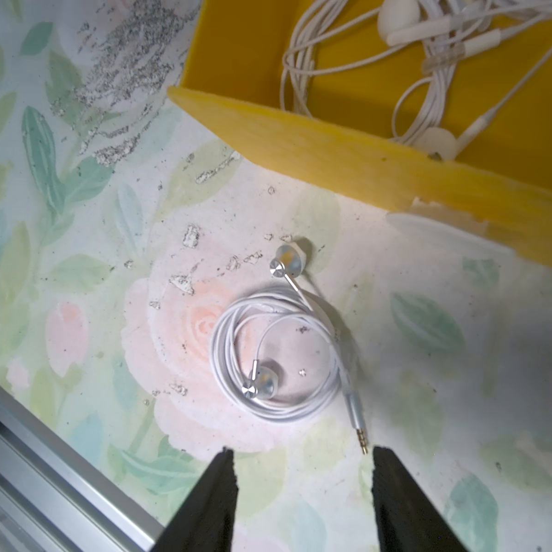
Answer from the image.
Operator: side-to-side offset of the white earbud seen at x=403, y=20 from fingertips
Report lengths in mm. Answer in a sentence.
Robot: The left-right offset of the white earbud seen at x=403, y=20 with respect to the end effector is 40 mm to the right.
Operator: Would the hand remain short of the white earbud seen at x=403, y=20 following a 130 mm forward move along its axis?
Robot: no
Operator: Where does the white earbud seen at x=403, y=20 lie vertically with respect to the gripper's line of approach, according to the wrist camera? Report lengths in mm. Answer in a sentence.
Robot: Relative to where the jaws point in the wrist view, the white earbud seen at x=403, y=20 is 120 mm up.
